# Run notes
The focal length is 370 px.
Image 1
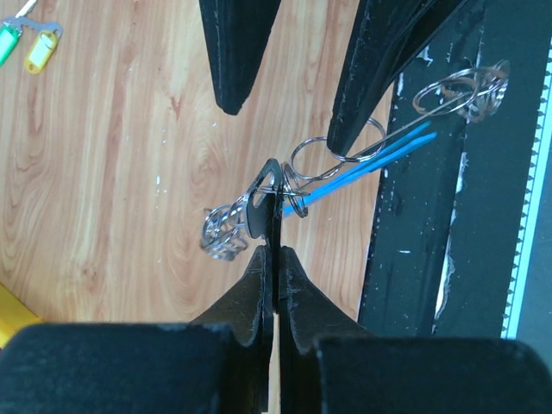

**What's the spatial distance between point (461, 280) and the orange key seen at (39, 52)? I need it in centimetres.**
Approx. 46.9 cm

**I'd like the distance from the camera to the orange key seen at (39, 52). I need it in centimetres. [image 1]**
Approx. 38.8 cm

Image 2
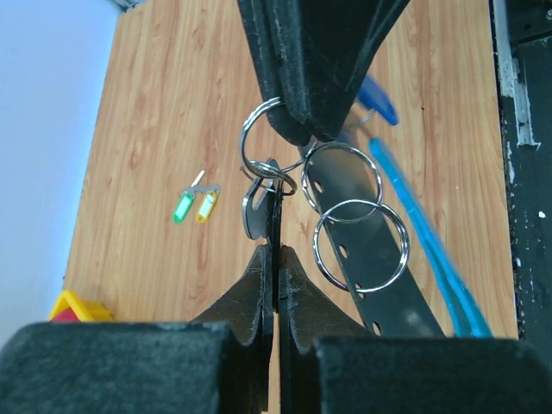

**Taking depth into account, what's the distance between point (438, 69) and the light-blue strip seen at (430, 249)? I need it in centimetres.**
Approx. 19.0 cm

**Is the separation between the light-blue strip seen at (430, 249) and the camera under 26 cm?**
No

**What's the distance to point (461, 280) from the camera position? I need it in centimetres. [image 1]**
Approx. 31.8 cm

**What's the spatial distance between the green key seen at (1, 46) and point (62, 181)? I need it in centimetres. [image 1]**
Approx. 16.0 cm

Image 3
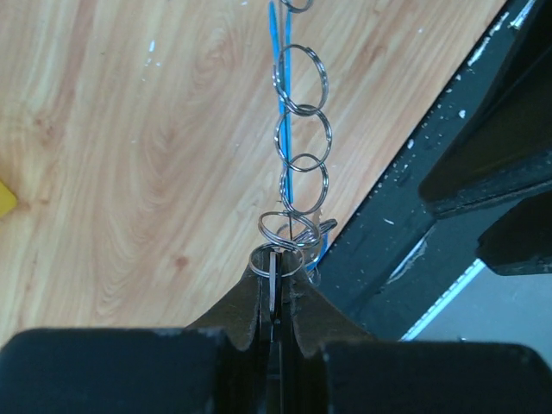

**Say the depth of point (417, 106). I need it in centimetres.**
Approx. 29.1 cm

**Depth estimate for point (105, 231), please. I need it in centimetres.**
Approx. 36.5 cm

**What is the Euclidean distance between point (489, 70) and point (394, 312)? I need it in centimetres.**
Approx. 23.2 cm

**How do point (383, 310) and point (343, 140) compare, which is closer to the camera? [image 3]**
Point (343, 140)

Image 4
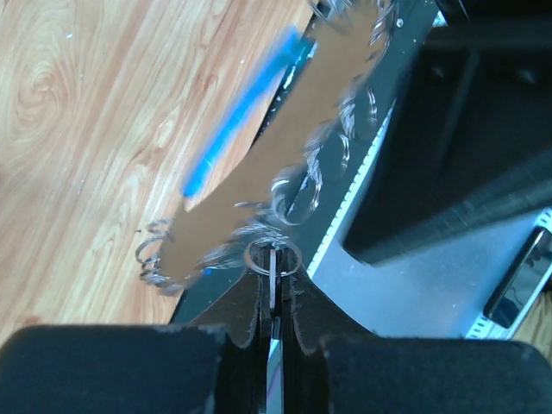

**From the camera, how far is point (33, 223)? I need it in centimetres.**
Approx. 29.5 cm

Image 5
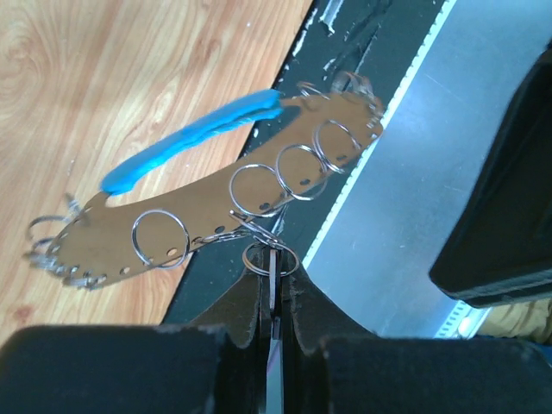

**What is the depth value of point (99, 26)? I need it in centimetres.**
Approx. 24.1 cm

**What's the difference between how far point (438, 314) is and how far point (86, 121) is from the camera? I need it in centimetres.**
Approx. 33.2 cm

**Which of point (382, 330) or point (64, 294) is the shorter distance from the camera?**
Point (64, 294)

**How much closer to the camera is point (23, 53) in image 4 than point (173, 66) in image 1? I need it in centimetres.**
10.9 cm

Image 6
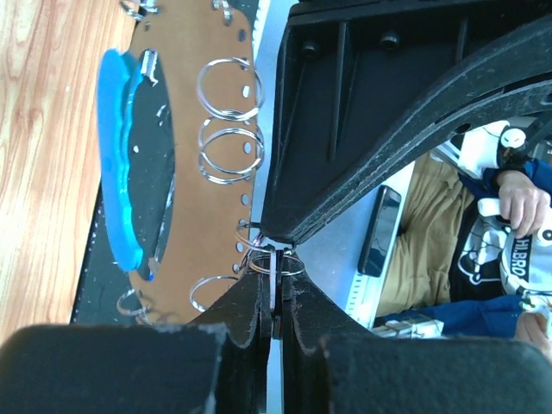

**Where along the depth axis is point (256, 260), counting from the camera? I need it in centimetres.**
Approx. 12.6 cm

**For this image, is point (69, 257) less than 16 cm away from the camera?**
No

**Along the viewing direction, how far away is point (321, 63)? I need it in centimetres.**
Approx. 14.0 cm

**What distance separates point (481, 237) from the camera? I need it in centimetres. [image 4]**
Approx. 52.2 cm

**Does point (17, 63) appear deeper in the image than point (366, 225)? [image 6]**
No

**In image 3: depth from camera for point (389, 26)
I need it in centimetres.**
Approx. 26.9 cm

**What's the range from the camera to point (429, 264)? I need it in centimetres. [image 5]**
Approx. 52.0 cm

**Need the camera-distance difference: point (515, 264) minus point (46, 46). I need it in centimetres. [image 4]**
Approx. 31.1 cm

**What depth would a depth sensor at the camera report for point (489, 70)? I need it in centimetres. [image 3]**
Approx. 27.5 cm

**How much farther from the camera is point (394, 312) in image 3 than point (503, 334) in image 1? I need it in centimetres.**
5.9 cm

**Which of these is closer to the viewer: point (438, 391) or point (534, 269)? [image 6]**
Point (438, 391)

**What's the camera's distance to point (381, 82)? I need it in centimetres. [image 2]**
Approx. 42.5 cm

